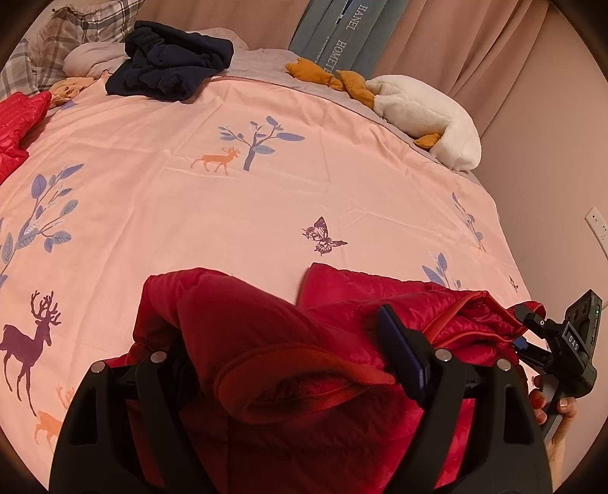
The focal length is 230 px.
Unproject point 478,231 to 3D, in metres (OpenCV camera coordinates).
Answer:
(0.521, -0.046, 0.539)

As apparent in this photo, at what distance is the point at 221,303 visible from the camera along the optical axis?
80 mm

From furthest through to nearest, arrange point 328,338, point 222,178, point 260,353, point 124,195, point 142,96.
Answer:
point 142,96, point 222,178, point 124,195, point 328,338, point 260,353

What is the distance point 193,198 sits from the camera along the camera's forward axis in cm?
24.5

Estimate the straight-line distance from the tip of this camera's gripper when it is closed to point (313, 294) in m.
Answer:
0.06

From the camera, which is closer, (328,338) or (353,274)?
(328,338)

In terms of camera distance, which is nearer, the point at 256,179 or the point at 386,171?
the point at 256,179

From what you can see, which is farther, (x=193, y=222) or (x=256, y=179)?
(x=256, y=179)

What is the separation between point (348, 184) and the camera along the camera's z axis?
1.269ft

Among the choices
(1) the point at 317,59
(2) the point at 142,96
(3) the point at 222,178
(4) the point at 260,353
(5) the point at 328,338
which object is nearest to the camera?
(4) the point at 260,353

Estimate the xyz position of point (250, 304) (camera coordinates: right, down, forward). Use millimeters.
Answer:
(-19, 21, 82)

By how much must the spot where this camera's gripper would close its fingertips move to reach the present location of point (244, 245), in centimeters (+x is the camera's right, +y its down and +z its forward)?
(-5.7, -3.7, 10.3)

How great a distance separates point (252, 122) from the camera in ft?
1.38

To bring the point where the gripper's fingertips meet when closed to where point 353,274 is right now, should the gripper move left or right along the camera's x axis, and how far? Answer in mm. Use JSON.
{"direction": "right", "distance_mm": 51}

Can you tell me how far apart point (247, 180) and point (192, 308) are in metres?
0.25

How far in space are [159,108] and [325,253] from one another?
1.439 ft

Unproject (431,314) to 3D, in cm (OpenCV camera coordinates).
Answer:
(9.3, 4.8, 14.4)

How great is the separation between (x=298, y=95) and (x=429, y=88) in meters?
0.50

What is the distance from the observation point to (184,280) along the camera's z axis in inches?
3.67

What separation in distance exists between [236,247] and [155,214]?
3.84 inches

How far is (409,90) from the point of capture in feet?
1.86

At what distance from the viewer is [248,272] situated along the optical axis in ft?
0.71

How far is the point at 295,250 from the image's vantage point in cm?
25.4

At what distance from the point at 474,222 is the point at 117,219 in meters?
0.83

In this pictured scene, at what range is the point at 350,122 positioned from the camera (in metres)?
0.50

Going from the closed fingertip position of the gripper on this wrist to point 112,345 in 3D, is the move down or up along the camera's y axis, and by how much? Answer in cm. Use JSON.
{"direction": "down", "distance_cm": 4.0}

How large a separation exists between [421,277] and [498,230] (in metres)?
0.61
